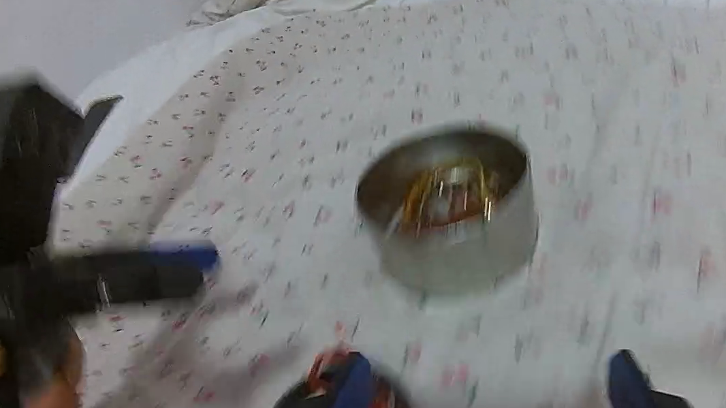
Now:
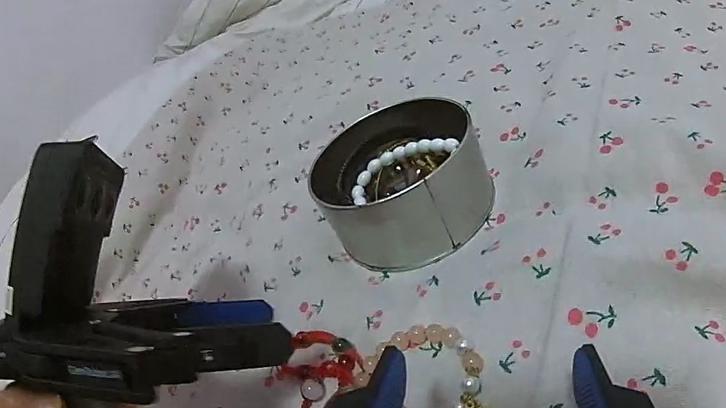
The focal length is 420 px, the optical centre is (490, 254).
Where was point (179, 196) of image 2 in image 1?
[201, 174]
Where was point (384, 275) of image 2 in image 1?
[423, 305]
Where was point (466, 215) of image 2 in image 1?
[510, 254]
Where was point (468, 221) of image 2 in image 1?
[511, 260]
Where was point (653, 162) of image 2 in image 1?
[698, 229]
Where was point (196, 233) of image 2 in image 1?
[218, 218]
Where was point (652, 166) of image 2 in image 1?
[696, 234]
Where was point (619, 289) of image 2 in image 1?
[656, 358]
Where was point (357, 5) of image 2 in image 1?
out of view
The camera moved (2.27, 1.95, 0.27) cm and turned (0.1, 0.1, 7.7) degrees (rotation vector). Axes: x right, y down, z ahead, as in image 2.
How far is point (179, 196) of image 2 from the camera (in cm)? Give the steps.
Match in image 1: (201, 174)
Lens distortion: too large to triangulate
Depth by eye ~ 38.6 cm
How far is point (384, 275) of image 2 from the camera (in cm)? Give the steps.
Match in image 1: (423, 305)
Lens distortion: small
Without the rotation = (423, 305) rotated by (-0.1, -0.1, -7.7) degrees = (430, 314)
Parallax in x = 430 - 384 = 46 px
Pixels from centre = 430 - 490 = -60 px
Depth = (focal length * move right - pixels from centre * move ahead) / parallax = (420 * 2.27 - (-60) * 0.27) / 46 = (953.4 - (-16.2)) / 46 = 969.6 / 46 = 21.1 cm
